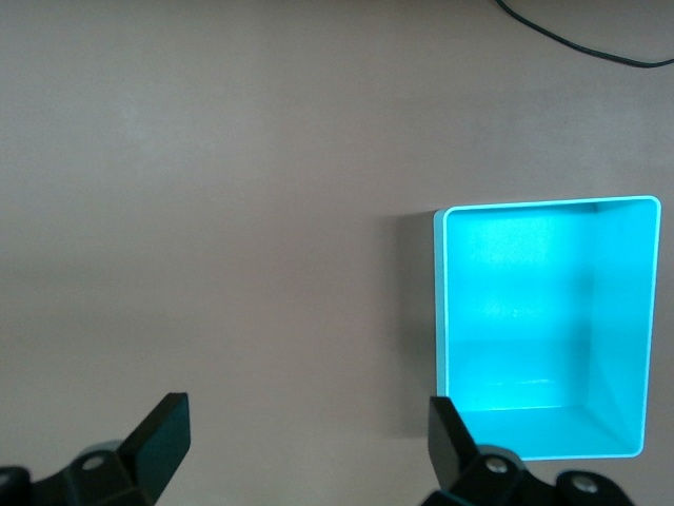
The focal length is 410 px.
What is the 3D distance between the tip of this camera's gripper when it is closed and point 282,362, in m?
0.439

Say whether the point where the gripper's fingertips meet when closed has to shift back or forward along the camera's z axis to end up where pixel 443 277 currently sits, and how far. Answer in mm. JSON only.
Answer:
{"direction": "forward", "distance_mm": 312}

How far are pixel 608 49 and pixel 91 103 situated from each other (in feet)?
2.199

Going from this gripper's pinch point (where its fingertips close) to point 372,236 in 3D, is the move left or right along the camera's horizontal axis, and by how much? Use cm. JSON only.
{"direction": "right", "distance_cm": 5.5}

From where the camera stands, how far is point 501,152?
0.534 meters

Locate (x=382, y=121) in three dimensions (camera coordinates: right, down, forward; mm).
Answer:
(56, -173, 530)

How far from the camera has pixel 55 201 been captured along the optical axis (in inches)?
21.78

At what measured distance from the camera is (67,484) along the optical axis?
98 millimetres

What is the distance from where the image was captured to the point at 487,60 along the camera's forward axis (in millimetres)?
516

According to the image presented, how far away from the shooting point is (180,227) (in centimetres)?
55.7

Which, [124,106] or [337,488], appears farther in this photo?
[337,488]

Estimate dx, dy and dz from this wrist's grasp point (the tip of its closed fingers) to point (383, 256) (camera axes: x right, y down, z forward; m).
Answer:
(0.072, -0.057, 0.396)

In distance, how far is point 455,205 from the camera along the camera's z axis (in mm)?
547

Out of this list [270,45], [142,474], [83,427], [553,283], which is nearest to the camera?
[142,474]

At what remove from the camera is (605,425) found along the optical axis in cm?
54.1

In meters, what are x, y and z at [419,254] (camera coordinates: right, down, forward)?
(0.110, 0.000, 0.558)

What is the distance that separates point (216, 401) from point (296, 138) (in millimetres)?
394

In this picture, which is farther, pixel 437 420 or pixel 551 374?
pixel 551 374

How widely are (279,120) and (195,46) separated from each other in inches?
5.53

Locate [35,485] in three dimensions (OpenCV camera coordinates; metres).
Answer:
(-0.077, 0.059, 0.103)

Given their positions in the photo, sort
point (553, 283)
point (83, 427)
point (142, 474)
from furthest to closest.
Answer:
point (83, 427) > point (553, 283) > point (142, 474)

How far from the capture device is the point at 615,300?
52.2 centimetres

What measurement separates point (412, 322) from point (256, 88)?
37.8cm

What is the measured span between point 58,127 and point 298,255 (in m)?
0.362

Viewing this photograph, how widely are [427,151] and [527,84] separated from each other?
5.96 inches

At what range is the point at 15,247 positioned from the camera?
564 mm

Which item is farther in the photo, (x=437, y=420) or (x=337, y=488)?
(x=337, y=488)
